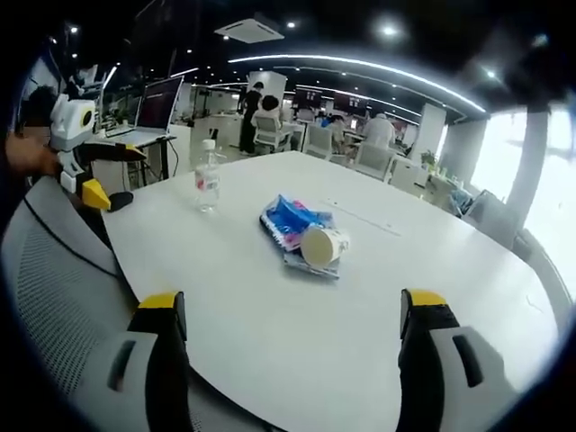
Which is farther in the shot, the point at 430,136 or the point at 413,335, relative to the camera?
the point at 430,136

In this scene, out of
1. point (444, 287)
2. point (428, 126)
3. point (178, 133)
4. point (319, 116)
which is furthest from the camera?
point (428, 126)

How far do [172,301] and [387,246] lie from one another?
1.675 feet

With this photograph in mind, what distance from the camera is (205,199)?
1.422ft

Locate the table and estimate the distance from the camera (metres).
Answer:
[270,343], 0.211 metres

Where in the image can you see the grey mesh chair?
(54,270)

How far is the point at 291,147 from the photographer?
3455 mm

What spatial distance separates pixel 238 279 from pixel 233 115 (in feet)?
15.69

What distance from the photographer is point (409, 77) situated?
323.7 cm

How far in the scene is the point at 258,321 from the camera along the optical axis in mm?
238

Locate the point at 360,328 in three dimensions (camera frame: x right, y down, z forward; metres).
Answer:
(0.110, 0.185, 0.248)

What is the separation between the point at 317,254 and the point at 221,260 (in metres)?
0.17

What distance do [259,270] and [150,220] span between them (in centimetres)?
29.8

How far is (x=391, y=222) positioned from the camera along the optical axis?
0.60 metres

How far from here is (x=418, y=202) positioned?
0.88 meters

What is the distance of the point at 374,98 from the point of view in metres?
4.68

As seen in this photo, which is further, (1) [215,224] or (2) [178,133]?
(2) [178,133]

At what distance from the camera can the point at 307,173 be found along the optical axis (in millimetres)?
875

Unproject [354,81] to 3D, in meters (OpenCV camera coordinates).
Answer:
(1.945, -4.049, 4.647)
